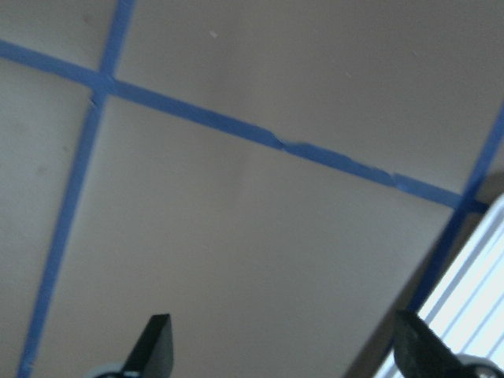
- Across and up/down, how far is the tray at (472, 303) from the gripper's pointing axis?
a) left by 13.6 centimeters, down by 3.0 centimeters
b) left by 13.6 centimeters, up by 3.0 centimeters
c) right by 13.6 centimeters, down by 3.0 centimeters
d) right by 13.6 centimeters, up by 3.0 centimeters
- c)
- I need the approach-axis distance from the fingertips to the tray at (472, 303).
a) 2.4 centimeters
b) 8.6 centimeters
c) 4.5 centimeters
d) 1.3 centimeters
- b)
